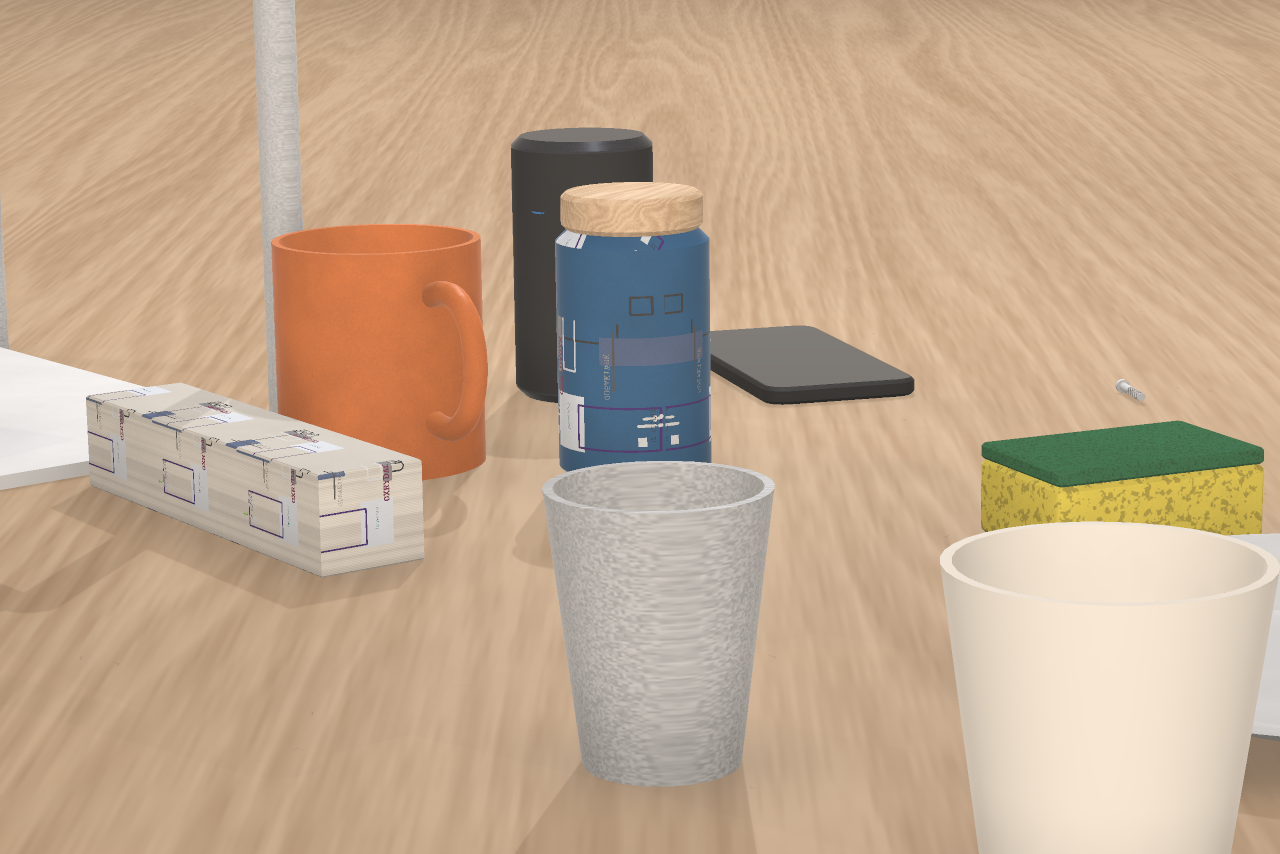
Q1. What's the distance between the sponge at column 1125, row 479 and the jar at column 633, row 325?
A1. About 0.2 metres.

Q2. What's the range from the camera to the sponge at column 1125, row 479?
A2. 1.1 metres.

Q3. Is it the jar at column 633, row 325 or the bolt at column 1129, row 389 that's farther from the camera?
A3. The bolt is the farther one.

